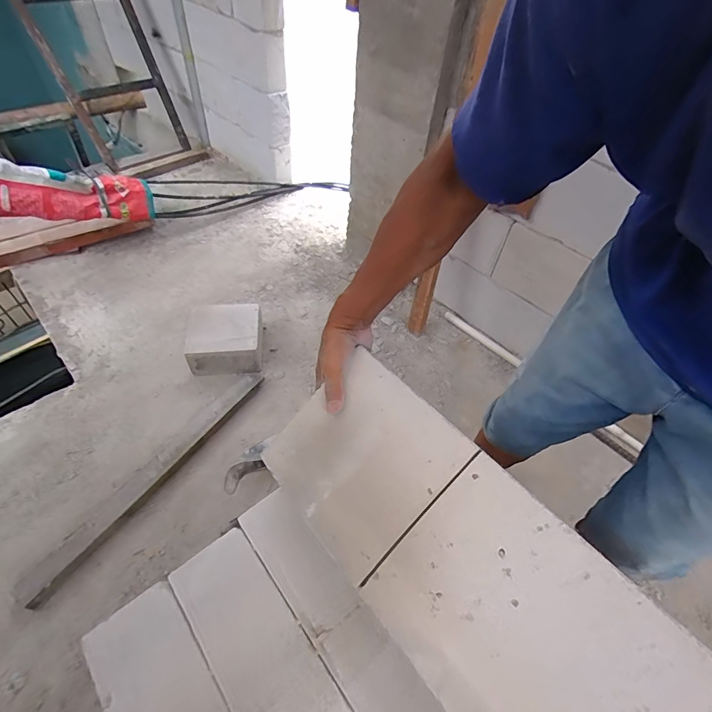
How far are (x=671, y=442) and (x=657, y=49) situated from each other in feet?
1.432

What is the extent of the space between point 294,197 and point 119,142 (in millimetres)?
1259

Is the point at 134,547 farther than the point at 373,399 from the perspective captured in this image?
Yes

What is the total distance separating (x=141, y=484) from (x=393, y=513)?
0.717 m

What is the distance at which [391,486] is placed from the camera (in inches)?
17.39

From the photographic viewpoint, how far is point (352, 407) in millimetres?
482

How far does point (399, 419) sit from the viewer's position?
1.513 feet

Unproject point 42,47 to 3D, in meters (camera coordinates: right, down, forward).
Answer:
(-1.187, -1.170, 1.486)

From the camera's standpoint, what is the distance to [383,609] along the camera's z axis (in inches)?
15.80

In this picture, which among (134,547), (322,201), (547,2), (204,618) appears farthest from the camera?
(322,201)

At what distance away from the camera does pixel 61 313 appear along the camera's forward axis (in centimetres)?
126.3

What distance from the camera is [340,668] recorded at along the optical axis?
445 mm

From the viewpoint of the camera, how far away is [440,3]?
866mm

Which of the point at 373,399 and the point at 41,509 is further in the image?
the point at 41,509

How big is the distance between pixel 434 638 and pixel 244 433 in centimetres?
77.4

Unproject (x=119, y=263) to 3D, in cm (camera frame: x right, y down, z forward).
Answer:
(-87.1, -34.1, 144.7)

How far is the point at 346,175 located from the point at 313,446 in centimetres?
200.7

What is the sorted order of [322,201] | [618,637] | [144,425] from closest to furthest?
[618,637], [144,425], [322,201]

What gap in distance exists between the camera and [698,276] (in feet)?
1.240

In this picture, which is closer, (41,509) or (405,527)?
(405,527)

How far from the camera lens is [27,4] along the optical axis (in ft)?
4.853

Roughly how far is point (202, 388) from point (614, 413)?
100.1 centimetres

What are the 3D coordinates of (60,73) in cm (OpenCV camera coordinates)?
(-122.4, -116.9, 162.4)
